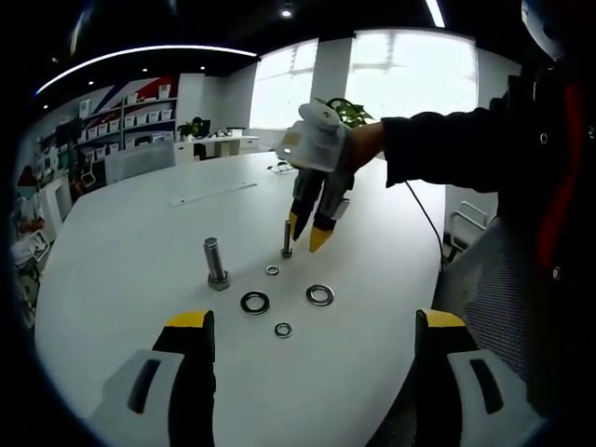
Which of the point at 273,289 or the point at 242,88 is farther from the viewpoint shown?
the point at 242,88

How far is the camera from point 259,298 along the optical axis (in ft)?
0.749

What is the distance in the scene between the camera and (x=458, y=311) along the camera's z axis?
202 mm

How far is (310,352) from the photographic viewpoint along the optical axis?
17.2cm

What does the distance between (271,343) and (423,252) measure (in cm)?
34.7

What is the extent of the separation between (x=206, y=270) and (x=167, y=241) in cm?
12.8

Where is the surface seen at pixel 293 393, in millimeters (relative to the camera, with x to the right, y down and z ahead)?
(-14, 149, 129)

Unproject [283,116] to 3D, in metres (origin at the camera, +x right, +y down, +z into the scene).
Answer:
(-0.460, -1.976, 3.105)

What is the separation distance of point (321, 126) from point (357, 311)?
0.710 feet

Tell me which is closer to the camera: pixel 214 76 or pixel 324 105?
pixel 324 105

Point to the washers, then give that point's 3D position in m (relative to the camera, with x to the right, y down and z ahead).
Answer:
(256, 301), at (-0.065, 0.090, 0.223)

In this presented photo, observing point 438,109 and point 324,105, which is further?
point 438,109

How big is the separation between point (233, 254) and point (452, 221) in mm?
1581

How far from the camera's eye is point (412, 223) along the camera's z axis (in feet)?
1.626

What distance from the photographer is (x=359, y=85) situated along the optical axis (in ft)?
6.909

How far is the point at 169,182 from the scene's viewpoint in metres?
0.610

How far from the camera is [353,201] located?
58.8 cm

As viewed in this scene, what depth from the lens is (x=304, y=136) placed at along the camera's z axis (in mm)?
194
